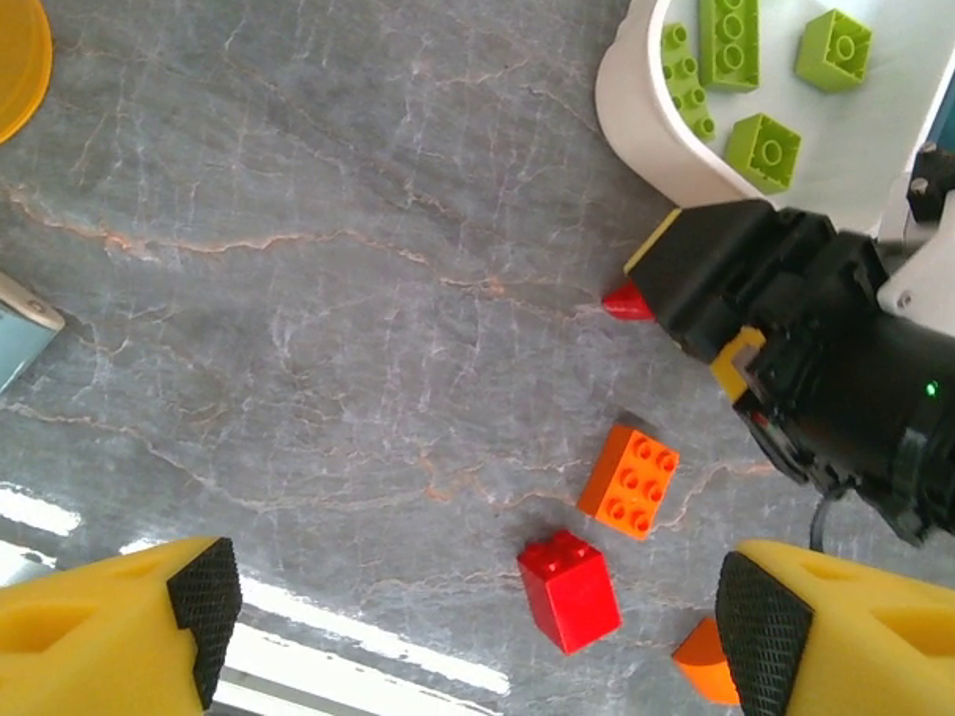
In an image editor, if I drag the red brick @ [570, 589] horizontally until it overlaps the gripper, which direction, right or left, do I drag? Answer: Left
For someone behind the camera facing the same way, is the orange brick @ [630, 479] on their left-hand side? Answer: No
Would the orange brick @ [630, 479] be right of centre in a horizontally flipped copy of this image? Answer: No
